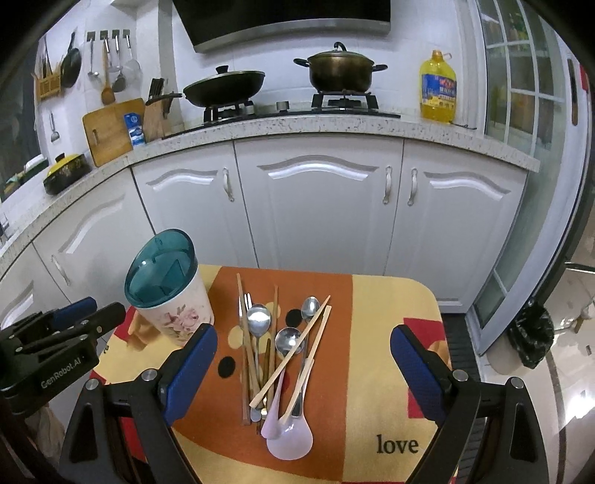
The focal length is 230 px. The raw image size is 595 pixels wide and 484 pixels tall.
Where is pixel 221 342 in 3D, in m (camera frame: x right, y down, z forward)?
(-0.120, 0.119, 0.324)

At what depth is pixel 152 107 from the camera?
0.735 m

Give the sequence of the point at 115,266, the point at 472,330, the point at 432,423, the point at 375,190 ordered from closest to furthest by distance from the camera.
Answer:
the point at 432,423 < the point at 375,190 < the point at 115,266 < the point at 472,330

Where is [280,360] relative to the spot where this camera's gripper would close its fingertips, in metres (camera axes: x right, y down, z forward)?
(-0.027, 0.096, 0.168)

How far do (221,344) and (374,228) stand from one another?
0.521 metres

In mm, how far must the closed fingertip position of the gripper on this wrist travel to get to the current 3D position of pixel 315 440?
186

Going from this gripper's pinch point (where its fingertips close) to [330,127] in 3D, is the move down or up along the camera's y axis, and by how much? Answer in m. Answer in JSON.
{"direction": "up", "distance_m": 0.354}

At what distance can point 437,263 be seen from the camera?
2.224 ft

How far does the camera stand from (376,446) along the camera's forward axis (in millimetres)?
192

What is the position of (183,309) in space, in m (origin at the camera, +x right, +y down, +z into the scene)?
(-0.150, 0.057, 0.266)

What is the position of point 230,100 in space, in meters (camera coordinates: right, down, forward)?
(-0.256, -0.604, 0.660)

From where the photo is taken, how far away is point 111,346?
0.305m

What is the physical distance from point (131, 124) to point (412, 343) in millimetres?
1279

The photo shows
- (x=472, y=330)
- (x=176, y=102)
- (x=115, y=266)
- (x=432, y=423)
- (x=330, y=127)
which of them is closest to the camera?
(x=432, y=423)

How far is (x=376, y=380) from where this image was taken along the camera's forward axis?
262 mm

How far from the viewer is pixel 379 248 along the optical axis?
2.247ft

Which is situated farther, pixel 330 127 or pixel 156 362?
pixel 330 127

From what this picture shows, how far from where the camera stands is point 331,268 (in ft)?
2.551

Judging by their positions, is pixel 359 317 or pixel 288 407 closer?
pixel 288 407

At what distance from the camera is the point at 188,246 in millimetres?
295

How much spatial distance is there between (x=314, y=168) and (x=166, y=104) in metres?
0.885

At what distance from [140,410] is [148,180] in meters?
0.857

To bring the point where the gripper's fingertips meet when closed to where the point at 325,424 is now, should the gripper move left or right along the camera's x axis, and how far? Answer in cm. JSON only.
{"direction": "right", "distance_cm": 3.0}

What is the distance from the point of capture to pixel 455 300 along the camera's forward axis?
2.554ft

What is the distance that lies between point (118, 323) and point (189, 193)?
63.7 centimetres

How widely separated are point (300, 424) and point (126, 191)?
0.880m
